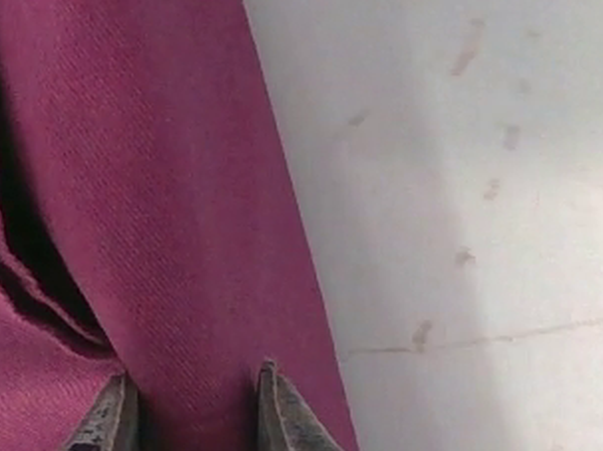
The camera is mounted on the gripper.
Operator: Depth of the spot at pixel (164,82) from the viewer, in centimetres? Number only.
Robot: 14.1
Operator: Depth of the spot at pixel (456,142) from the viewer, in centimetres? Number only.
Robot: 18.3
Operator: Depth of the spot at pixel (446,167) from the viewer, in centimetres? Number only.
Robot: 18.5
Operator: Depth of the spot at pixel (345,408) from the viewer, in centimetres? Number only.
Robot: 18.8
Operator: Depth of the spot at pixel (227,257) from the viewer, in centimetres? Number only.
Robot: 14.4
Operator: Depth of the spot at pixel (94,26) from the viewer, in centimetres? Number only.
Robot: 13.8
